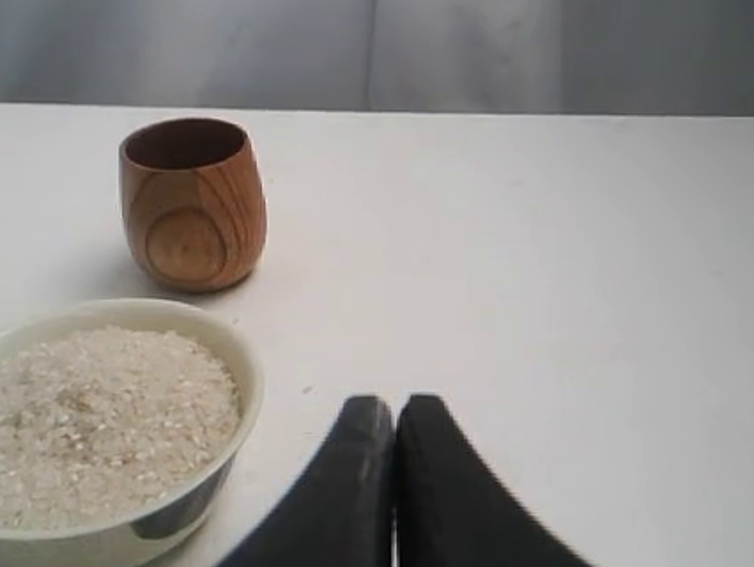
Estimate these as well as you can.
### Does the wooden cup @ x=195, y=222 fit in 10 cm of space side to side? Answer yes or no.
yes

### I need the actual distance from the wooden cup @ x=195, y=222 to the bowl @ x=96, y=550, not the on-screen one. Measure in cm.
~19.2 cm

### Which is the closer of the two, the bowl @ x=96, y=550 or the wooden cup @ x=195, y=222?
The nearer one is the bowl.

